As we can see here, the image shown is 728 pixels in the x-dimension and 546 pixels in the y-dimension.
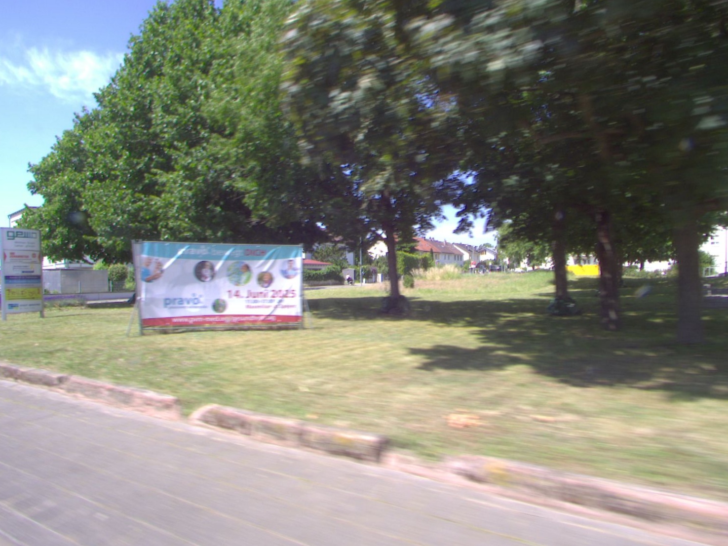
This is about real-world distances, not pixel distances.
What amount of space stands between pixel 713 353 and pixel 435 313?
9322 mm

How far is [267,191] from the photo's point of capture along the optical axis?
1365cm

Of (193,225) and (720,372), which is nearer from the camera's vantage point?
(720,372)

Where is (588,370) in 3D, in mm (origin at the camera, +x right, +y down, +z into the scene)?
(3067, 1270, 6491)

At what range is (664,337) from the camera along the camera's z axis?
412 inches

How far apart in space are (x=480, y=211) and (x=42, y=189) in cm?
2037

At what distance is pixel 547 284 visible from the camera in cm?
3759

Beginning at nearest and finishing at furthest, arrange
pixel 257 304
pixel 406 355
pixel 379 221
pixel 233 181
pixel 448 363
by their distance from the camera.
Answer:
pixel 448 363 < pixel 406 355 < pixel 257 304 < pixel 379 221 < pixel 233 181

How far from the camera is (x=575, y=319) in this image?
47.7 ft

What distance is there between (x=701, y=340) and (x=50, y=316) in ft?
63.6

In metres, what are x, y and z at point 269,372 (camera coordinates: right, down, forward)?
(-1.22, 1.23, 6.24)

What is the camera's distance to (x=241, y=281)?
11.1 m

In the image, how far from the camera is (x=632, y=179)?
6.08m

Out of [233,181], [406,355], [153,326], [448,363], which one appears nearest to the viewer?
[448,363]

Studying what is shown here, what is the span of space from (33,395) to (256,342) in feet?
11.9

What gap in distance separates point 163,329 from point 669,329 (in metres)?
11.7

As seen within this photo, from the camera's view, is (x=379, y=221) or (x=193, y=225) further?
(x=193, y=225)

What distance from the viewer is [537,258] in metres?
43.4

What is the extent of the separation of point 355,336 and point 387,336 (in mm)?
708

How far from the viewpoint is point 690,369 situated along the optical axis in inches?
246

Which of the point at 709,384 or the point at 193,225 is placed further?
the point at 193,225

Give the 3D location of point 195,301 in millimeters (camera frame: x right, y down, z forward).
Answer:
(-3725, 612, 10800)

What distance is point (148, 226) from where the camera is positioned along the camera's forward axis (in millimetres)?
17738
